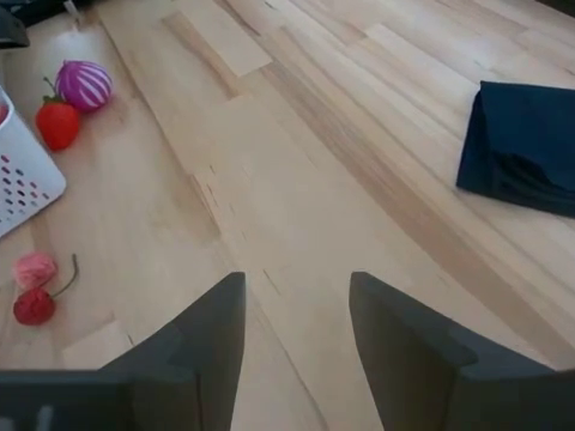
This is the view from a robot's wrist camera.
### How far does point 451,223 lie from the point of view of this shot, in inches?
About 10.8 inches.

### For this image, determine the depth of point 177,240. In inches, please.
About 11.6 inches.

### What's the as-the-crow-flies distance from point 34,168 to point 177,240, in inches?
About 5.1 inches.

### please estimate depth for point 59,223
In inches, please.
About 12.5 inches.

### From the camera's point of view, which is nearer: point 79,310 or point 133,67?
Point 79,310.

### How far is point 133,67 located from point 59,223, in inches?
About 8.3 inches.

